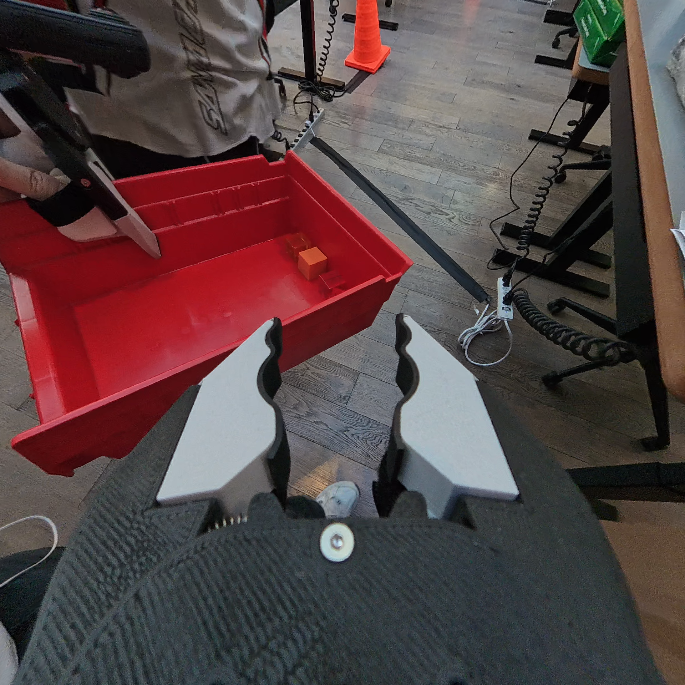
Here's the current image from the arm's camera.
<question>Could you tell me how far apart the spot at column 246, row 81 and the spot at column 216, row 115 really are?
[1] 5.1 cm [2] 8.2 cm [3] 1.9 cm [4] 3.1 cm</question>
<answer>2</answer>
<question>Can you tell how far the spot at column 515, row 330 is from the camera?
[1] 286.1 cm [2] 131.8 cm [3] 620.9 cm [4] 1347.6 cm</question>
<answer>2</answer>
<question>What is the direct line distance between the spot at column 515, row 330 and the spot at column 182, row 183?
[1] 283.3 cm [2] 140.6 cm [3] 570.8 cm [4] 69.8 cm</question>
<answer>2</answer>
